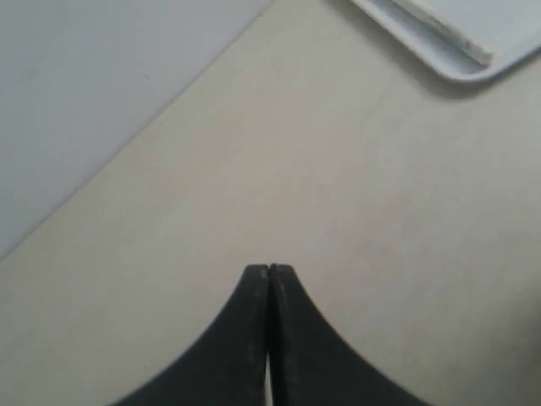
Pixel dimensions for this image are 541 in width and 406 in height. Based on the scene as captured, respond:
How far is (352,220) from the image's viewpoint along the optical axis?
340 mm

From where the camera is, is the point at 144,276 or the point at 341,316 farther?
the point at 144,276

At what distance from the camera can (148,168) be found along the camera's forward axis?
446 millimetres

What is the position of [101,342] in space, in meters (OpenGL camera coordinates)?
(-0.141, -0.133, -0.353)

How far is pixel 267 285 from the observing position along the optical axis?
0.330 feet

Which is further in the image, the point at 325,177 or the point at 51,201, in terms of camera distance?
the point at 51,201

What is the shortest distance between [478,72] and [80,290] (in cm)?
40.8

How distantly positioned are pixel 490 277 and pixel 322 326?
25.2cm

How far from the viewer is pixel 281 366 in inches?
3.08

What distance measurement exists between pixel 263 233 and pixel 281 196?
0.04m

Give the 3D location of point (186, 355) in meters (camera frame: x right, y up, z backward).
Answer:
(-0.014, -0.030, -0.072)

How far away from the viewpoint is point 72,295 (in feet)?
1.27

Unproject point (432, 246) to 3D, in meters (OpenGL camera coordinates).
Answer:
(0.121, -0.046, -0.310)

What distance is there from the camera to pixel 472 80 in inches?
14.26

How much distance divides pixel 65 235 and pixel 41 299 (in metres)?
0.07

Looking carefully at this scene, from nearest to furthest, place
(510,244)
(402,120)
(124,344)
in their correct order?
(510,244), (124,344), (402,120)

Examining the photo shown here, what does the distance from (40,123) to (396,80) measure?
33.1 centimetres

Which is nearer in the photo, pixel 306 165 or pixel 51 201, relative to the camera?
pixel 306 165

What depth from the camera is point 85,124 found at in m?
0.41

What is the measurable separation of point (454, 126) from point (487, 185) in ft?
0.20

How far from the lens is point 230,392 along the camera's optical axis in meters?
0.06

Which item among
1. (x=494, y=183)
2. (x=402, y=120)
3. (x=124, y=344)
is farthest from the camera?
(x=402, y=120)

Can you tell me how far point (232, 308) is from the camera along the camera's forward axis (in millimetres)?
90
